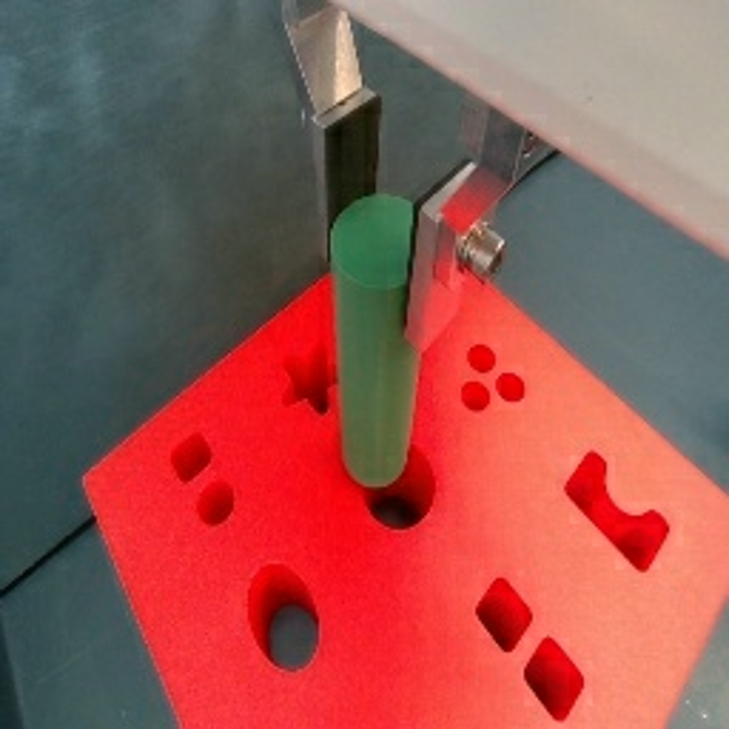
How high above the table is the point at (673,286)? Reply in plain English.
Relative to the table, the height of the point at (673,286) is 0.000 m.
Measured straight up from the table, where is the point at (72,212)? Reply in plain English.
Relative to the table, the height of the point at (72,212) is 0.095 m.
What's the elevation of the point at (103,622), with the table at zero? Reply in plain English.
The point at (103,622) is 0.000 m above the table.
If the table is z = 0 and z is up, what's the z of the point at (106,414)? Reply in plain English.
The point at (106,414) is 0.033 m above the table.
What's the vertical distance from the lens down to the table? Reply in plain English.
The camera is 0.248 m above the table.
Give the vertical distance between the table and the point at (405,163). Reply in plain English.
Relative to the table, the height of the point at (405,163) is 0.046 m.
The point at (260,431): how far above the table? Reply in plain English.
Measured up from the table, the point at (260,431) is at 0.048 m.
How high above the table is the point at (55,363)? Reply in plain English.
The point at (55,363) is 0.057 m above the table.
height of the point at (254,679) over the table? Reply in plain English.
Measured up from the table, the point at (254,679) is at 0.048 m.
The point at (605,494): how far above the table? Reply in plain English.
The point at (605,494) is 0.047 m above the table.
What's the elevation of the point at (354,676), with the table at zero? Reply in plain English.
The point at (354,676) is 0.049 m above the table.
